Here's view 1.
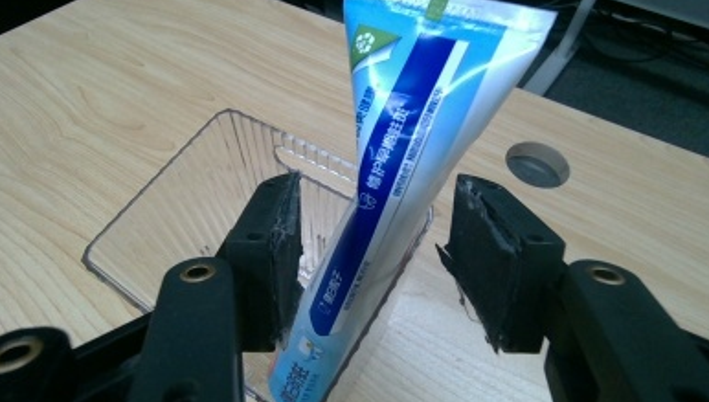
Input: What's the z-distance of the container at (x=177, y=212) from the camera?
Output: About 7.2 inches.
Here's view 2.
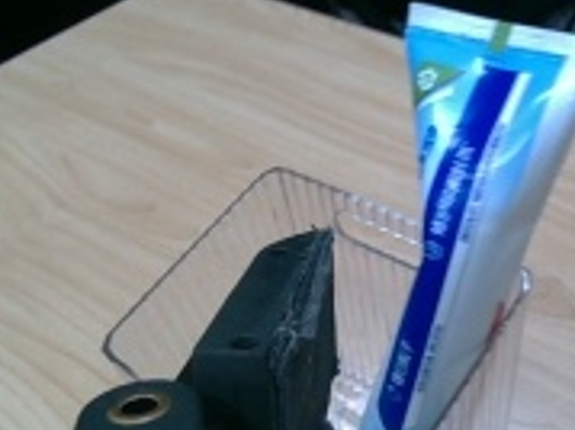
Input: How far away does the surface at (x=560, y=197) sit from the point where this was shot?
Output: About 15.1 inches.
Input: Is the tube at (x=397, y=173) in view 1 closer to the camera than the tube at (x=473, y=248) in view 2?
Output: Yes.
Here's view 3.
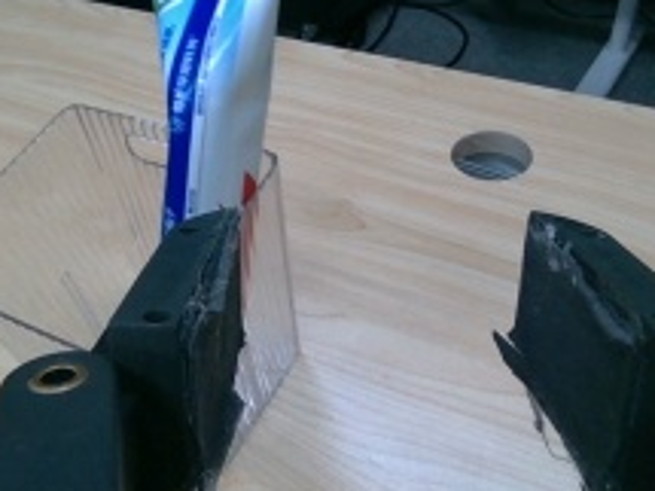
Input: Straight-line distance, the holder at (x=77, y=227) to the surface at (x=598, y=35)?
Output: About 65.2 inches.
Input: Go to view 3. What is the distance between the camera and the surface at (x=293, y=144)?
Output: About 17.4 inches.
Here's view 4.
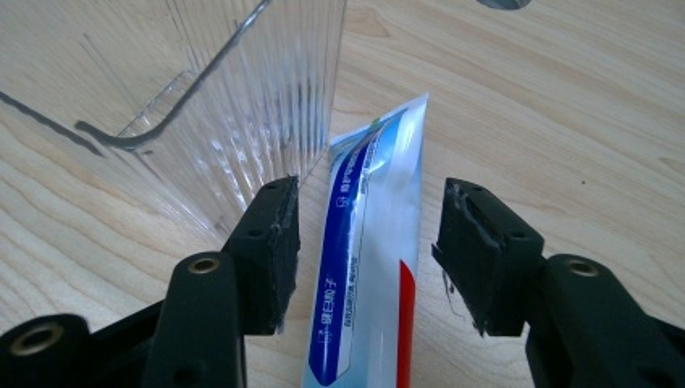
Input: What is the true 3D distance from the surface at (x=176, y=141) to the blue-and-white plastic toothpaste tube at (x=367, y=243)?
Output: About 3.0 inches.
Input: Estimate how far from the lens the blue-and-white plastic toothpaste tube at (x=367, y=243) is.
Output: About 5.0 inches.
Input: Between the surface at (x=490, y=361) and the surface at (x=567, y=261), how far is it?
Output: About 3.9 inches.
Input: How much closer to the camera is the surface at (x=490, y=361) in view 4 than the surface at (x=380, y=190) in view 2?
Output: 10.8 inches.
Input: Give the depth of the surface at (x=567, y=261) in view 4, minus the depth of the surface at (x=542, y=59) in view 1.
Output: -54.7 inches.
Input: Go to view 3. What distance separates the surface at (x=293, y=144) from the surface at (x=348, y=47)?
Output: About 54.0 inches.
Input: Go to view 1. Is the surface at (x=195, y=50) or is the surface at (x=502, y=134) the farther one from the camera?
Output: The surface at (x=195, y=50).
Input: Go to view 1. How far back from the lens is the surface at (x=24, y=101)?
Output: About 14.1 inches.
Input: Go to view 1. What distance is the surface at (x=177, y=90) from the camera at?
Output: About 14.6 inches.
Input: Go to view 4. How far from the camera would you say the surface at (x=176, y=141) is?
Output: About 2.7 inches.
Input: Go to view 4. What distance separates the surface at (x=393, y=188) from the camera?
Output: About 5.5 inches.
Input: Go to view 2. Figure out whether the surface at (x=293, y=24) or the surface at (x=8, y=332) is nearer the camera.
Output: The surface at (x=8, y=332).
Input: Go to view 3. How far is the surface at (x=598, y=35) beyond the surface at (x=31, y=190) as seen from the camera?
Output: About 54.4 inches.
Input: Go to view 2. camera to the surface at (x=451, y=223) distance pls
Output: About 6.6 inches.
